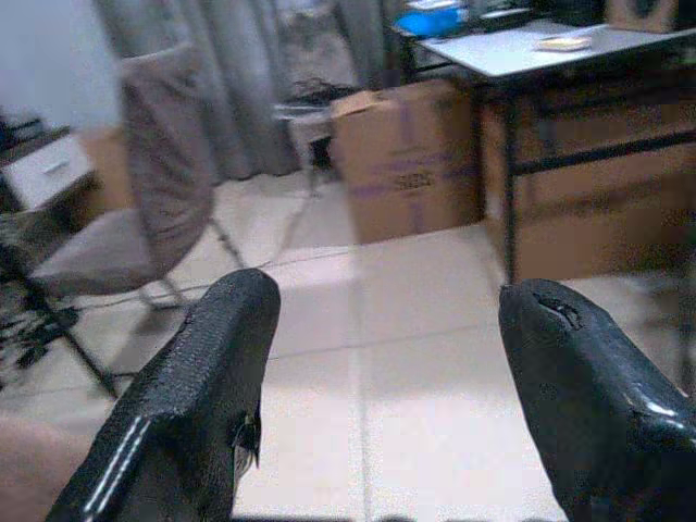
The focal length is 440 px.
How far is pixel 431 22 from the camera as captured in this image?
1.42 meters

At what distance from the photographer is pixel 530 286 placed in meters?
0.09

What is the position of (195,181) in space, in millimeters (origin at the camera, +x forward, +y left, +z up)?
(1142, 403, 203)

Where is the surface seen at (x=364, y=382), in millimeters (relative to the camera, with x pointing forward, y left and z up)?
(1138, -35, -316)

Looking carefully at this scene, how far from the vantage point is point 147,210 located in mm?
1020

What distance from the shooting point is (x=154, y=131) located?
96.2cm

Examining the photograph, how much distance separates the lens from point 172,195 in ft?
3.50

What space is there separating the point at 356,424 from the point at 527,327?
1026 mm

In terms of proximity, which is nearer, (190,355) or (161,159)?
(190,355)

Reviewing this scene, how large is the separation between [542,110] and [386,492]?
34.22 inches

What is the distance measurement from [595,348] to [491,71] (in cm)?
92.5

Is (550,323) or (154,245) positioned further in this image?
(154,245)

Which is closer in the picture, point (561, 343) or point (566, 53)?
point (561, 343)

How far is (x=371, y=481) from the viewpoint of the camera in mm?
925

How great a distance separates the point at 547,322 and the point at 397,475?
3.143 ft

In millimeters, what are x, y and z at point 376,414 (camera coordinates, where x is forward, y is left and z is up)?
(1051, -61, -370)

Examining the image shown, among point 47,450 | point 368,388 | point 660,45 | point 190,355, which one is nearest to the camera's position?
point 190,355

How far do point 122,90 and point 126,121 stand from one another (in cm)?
6.1

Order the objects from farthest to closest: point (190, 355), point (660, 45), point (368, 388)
point (368, 388) > point (660, 45) > point (190, 355)

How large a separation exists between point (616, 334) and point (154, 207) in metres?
1.09

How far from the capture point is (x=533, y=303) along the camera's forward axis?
84 millimetres

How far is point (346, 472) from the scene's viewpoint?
3.116ft

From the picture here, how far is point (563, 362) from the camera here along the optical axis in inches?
2.85
